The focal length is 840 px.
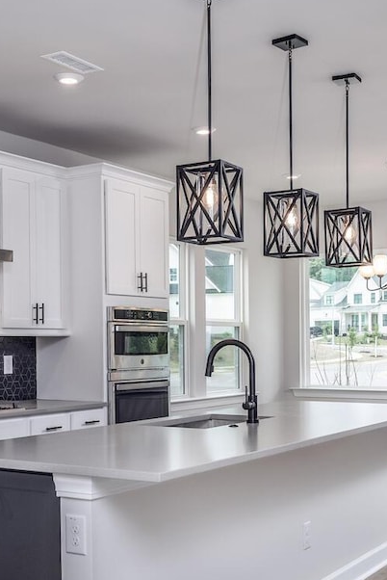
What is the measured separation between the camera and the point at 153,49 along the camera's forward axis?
4.05 metres

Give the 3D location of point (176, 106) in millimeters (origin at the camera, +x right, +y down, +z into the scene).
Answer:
(-102, -1083, 5024)

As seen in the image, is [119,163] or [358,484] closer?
[358,484]

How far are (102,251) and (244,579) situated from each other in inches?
103

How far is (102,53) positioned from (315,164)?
115 inches

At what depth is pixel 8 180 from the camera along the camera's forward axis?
5.05 metres

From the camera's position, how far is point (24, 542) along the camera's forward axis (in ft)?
8.68

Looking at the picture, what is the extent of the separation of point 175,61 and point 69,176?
5.05ft

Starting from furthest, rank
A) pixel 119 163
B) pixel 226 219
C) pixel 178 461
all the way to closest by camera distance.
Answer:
pixel 119 163
pixel 226 219
pixel 178 461

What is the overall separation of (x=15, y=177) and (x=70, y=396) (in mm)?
1470

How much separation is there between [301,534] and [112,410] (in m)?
1.85

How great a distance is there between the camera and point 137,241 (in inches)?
225

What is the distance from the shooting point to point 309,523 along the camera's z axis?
12.8 ft

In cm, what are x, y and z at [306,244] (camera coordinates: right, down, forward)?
(55, -22, 413)

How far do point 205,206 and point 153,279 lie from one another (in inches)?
101

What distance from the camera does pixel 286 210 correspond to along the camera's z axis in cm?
406

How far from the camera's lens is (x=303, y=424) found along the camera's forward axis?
368cm

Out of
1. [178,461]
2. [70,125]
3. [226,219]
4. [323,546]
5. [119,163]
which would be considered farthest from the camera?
[119,163]

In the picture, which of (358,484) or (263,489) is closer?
(263,489)

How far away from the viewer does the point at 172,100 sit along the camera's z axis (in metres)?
4.90

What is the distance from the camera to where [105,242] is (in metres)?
5.43

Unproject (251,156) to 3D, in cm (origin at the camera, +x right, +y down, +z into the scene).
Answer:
(44, -100, 642)

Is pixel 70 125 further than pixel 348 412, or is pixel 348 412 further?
pixel 70 125
